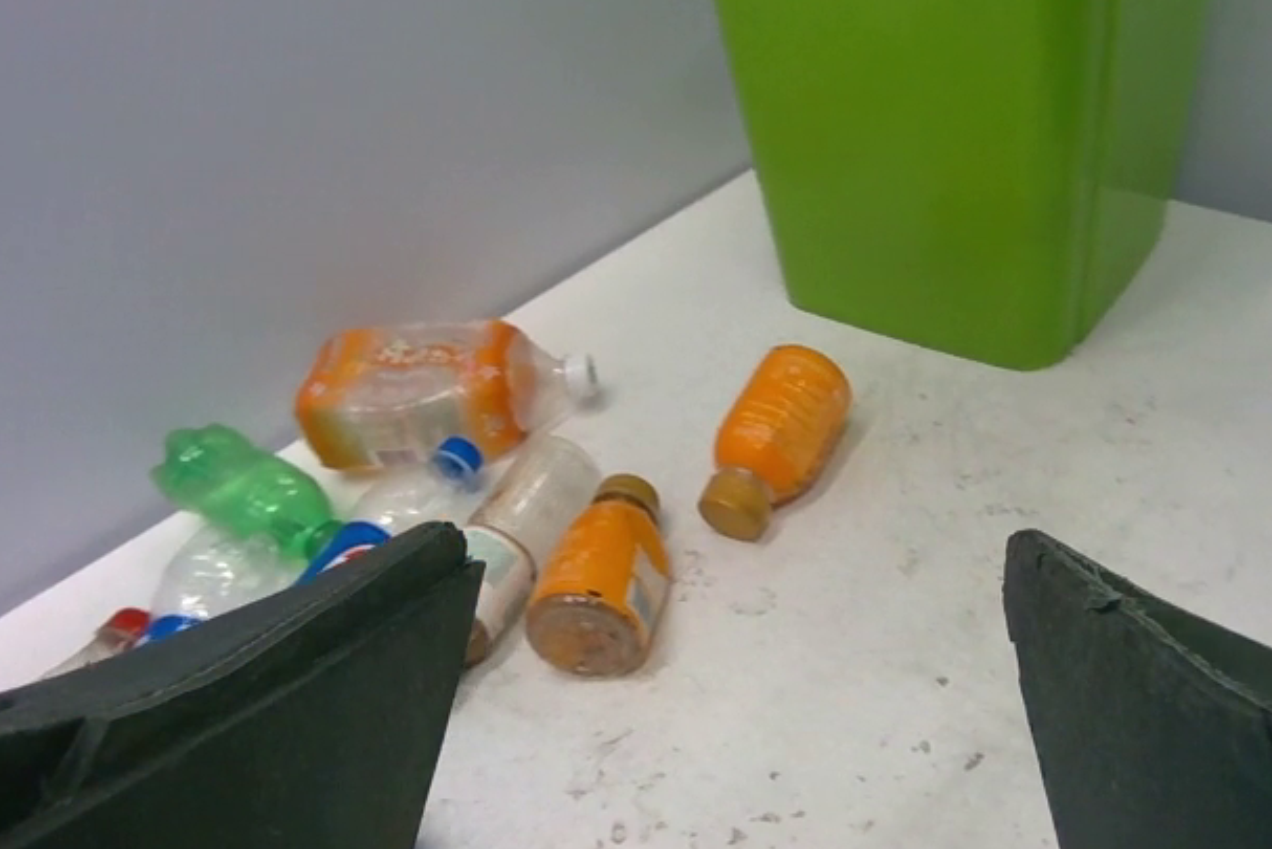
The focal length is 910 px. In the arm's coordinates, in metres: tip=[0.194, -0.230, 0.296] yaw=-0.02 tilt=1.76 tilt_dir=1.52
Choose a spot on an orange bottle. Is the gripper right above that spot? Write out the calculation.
Orange bottle: pixel (784, 420)
Spot straight below the gripper: below the image
Gap right in the image ≈ -0.020 m
Gap up in the image ≈ 0.312 m
Image right, in the arm's axes = (cos(yaw), sin(yaw)) = (cos(-0.02), sin(-0.02)) = (1.000, -0.020)
Image up, in the arm's axes = (-sin(yaw), cos(yaw)) = (0.020, 1.000)
Move = gap right · image right + gap up · image up = -0.020 · (1.000, -0.020) + 0.312 · (0.020, 1.000) = (-0.014, 0.312) m
Target = tip + move = (0.194, -0.230) + (-0.014, 0.312) = (0.180, 0.082) m
Length of the move = √((-0.014)² + 0.312²) = 0.312 m
Lined up (within 0.02 m)? 0.312 ≥ 0.02, so no
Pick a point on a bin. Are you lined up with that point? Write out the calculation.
Bin: pixel (962, 57)
Spot straight below the gripper: below the image
Gap right in the image ≈ 0.098 m
Gap up in the image ≈ 0.393 m
Image right, in the arm's axes = (cos(yaw), sin(yaw)) = (cos(-0.02), sin(-0.02)) = (1.000, -0.020)
Image up, in the arm's axes = (-sin(yaw), cos(yaw)) = (0.020, 1.000)
Move = gap right · image right + gap up · image up = 0.098 · (1.000, -0.020) + 0.393 · (0.020, 1.000) = (0.106, 0.391) m
Target = tip + move = (0.194, -0.230) + (0.106, 0.391) = (0.300, 0.161) m
Length of the move = √(0.106² + 0.391²) = 0.405 m
Lined up (within 0.02 m)? 0.405 ≥ 0.02, so no
